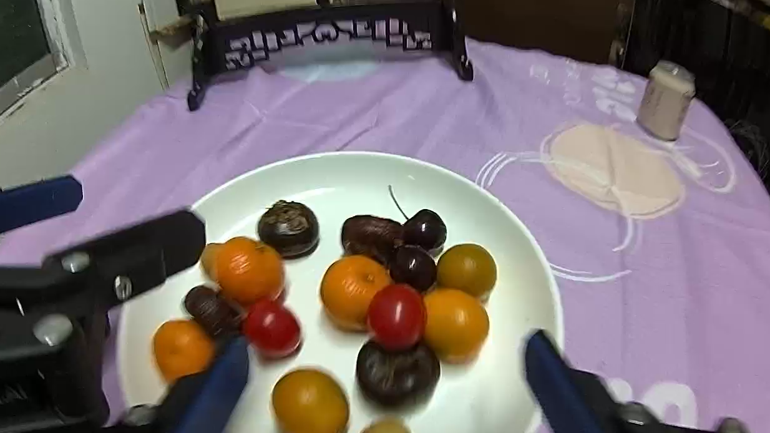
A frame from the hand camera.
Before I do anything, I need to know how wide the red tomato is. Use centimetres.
about 2.8 centimeters

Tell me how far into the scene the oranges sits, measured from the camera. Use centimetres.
about 19.6 centimeters

